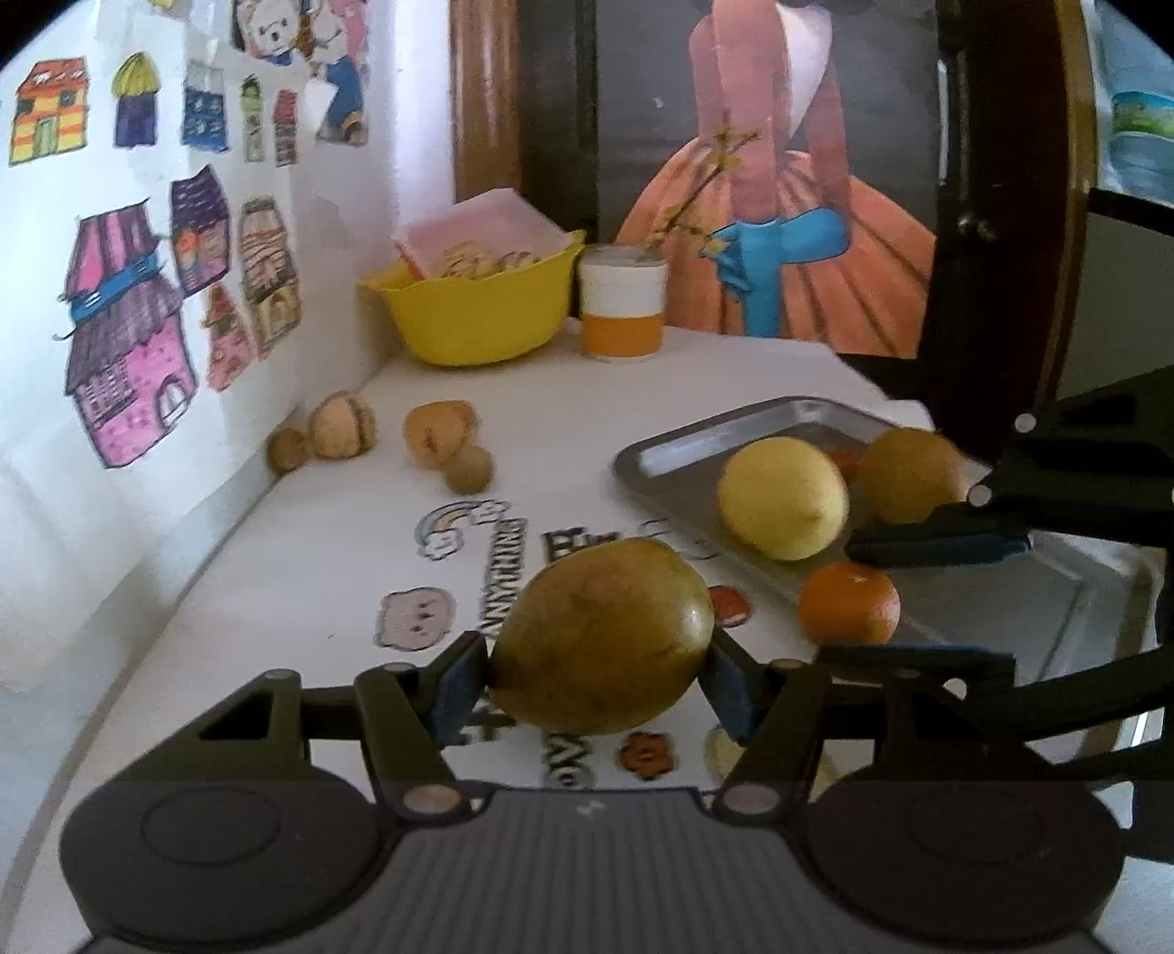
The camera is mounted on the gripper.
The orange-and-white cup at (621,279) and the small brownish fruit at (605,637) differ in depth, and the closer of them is the small brownish fruit.
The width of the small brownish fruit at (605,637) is 52 mm.
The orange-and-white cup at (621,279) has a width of 79 mm.
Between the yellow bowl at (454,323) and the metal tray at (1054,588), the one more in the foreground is the metal tray.
